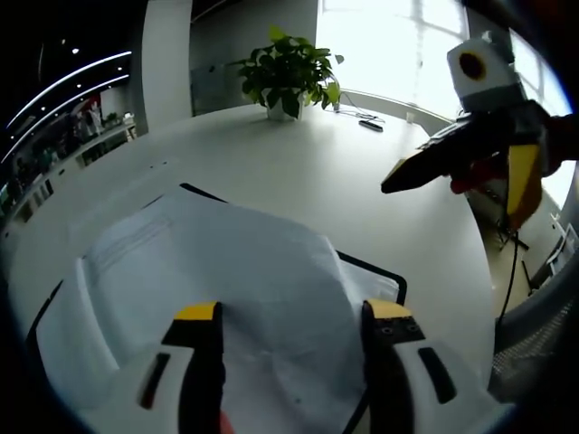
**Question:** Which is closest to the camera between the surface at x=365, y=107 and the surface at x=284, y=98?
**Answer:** the surface at x=284, y=98

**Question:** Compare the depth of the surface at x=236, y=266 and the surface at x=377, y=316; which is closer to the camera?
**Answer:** I'd say the surface at x=377, y=316.

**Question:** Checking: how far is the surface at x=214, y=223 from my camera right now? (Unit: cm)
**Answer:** 18.5 cm.

